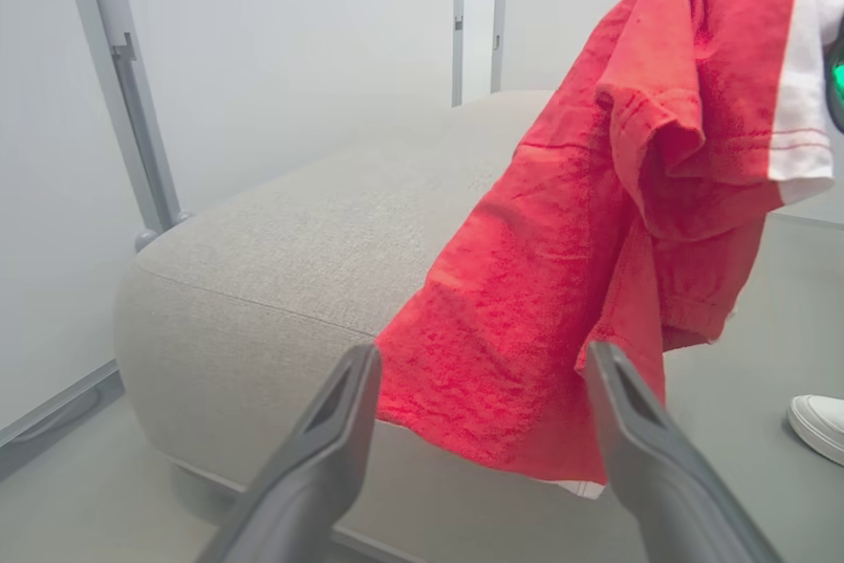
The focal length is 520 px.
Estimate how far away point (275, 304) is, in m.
0.421
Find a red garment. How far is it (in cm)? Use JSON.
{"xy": [601, 251], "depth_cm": 21.8}
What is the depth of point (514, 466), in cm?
24.5
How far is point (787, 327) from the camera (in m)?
1.003
